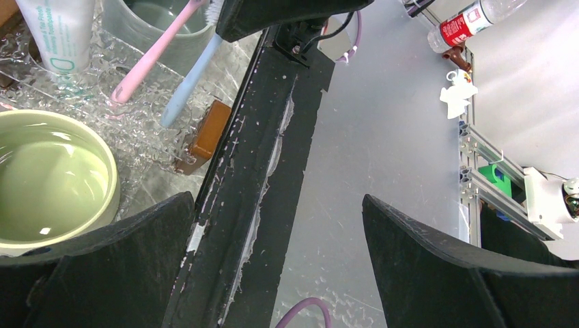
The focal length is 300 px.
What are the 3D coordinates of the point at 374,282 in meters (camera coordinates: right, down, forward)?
(0.127, 0.173, 0.435)

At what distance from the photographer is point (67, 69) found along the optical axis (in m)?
0.231

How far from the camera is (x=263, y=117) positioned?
1.315 ft

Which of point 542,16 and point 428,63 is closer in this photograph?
point 428,63

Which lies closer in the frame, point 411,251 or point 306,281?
point 411,251

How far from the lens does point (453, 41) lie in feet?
2.238

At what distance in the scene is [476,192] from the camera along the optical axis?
2.133 feet

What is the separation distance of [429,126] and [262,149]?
1.354 feet

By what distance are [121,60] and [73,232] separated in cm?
15.2

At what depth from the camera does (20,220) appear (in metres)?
0.237

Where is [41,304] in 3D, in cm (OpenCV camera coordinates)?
(-5.0, 2.8, 5.9)

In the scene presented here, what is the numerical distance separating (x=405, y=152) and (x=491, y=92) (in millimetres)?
867

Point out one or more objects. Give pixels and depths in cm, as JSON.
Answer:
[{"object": "green cup", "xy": [48, 178], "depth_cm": 25.6}]

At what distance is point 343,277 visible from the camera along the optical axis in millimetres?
406

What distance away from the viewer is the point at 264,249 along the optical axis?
351 millimetres

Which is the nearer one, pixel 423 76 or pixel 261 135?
pixel 261 135

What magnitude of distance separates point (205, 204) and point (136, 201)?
0.071m

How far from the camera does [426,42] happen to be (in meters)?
0.707
